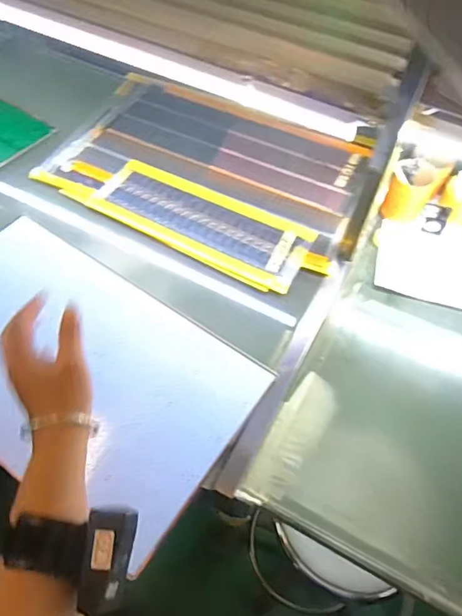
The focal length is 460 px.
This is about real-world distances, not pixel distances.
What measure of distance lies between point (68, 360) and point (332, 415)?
1.516 feet

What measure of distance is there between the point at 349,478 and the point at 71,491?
2.021 ft

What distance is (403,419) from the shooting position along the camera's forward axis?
0.817 meters

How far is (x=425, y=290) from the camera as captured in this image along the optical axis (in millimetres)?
948

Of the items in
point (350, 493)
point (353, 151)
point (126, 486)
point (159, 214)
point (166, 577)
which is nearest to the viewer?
point (126, 486)

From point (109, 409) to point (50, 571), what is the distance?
1.178 ft

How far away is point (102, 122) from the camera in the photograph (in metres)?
1.092

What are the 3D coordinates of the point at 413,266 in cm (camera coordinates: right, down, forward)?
(38.6, -8.8, 96.6)

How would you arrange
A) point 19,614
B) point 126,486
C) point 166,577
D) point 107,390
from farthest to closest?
point 166,577
point 107,390
point 126,486
point 19,614

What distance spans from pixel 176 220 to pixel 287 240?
0.752 feet

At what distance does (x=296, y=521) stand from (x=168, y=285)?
1.588 feet

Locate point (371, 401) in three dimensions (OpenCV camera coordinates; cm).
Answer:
(26.2, 17.4, 85.0)

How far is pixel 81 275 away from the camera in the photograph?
86.4cm

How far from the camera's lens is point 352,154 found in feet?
3.387

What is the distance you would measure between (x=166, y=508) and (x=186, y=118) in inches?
34.55

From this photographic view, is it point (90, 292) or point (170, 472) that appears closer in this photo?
point (170, 472)

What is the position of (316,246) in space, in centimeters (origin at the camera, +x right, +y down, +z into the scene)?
(17.1, -12.2, 91.4)

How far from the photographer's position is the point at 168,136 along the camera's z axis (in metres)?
1.100

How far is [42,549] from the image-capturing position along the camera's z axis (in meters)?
0.340

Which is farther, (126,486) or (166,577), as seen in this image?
(166,577)

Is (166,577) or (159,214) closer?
(159,214)

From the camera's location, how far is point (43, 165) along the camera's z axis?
1.002m

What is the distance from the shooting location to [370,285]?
862 mm
